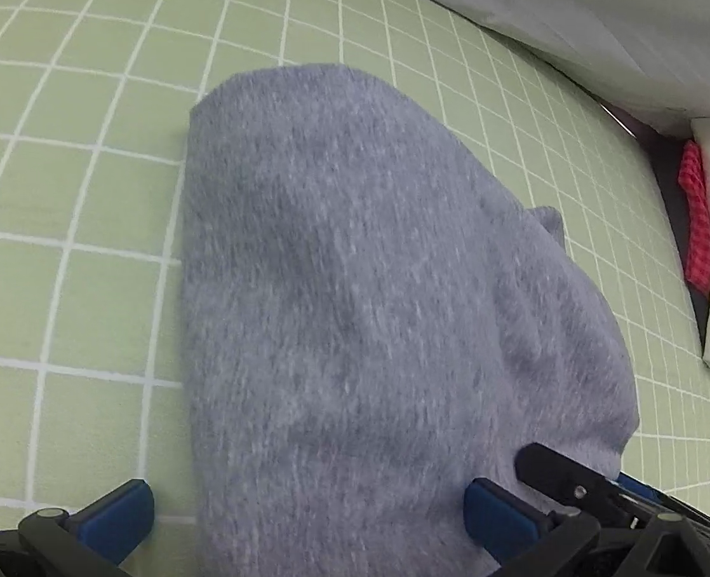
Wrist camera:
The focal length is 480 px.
Going by depth from the camera, is the point at (224, 146) the nearer one relative to the point at (73, 466)? No
Find the depth of the point at (139, 511). Use a full sentence. From the viewpoint of this photo, the point at (139, 511) is 0.109m away.
Tell me which of the point at (361, 448) and the point at (234, 232) sits nearer to the lens. Use a full sentence. Of the point at (234, 232) and the point at (361, 448), the one nearer the lens is the point at (361, 448).
What distance separates the point at (511, 532) from the camera? Use a full sentence. Seen from the camera, the point at (511, 532) lies at a depth of 0.107m.
What distance separates the point at (415, 446) from the camera? Use a full sentence. Measured from the camera, the point at (415, 446) is 0.138m away.
